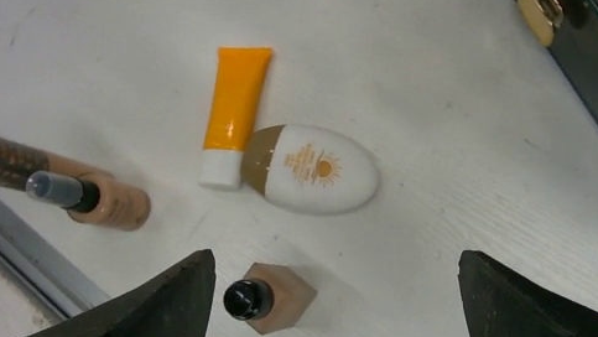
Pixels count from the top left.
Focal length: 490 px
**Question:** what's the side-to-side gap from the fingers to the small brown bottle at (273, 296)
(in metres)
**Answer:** 0.036m to the left

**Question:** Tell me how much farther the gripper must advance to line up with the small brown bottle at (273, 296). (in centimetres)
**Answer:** 5.6cm

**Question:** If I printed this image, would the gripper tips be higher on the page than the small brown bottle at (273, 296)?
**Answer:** yes

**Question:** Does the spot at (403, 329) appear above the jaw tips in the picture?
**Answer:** no

